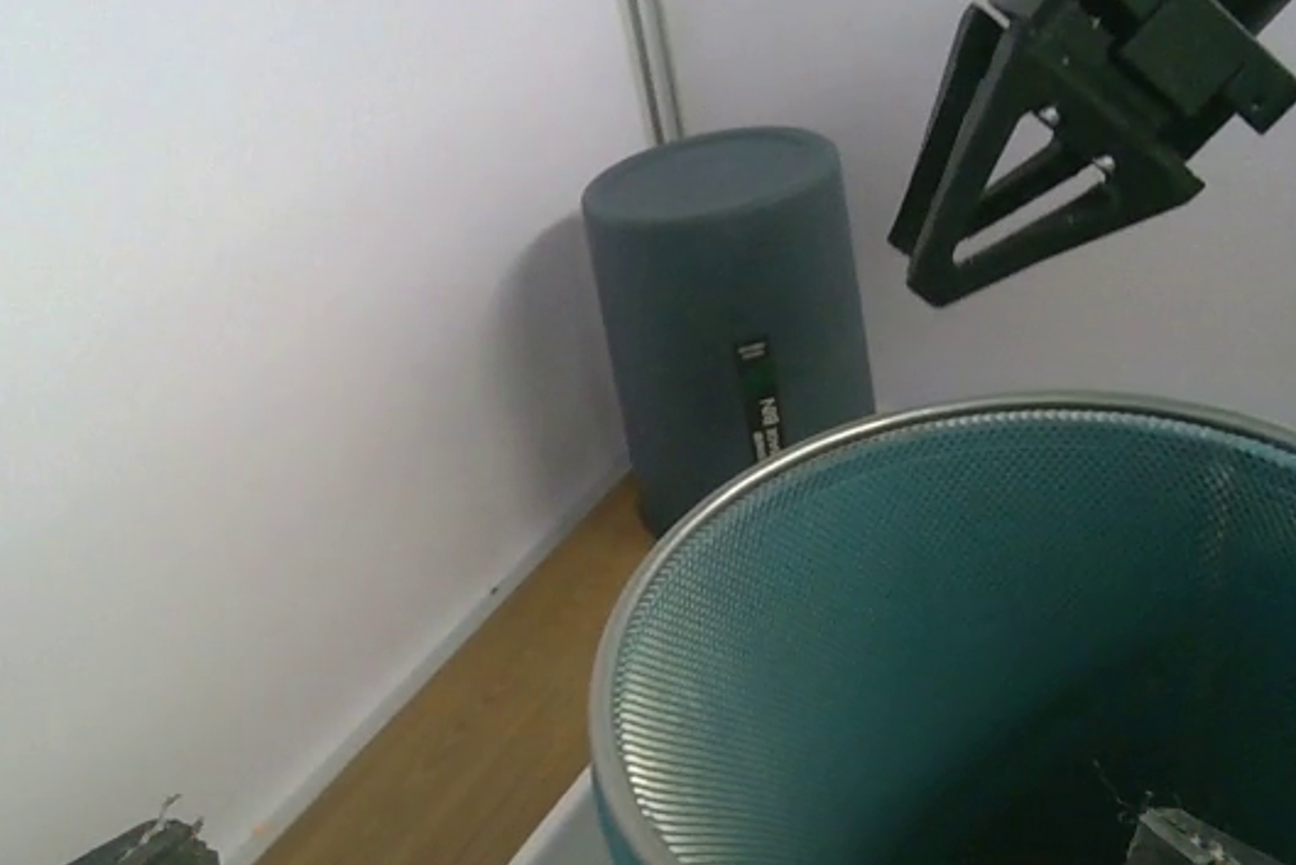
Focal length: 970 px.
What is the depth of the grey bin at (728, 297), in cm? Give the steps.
True span ≈ 19.0 cm
Edges: (607, 349), (857, 301)
Span in the image = sqrt((857 - 607)^2 + (349 - 301)^2) = 255 px
Depth = focal length * true span / span in the image = 970 * 19.0 / 255 = 72.3 cm
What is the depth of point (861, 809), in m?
0.41
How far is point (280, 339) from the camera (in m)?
0.62
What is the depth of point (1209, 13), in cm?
23.5
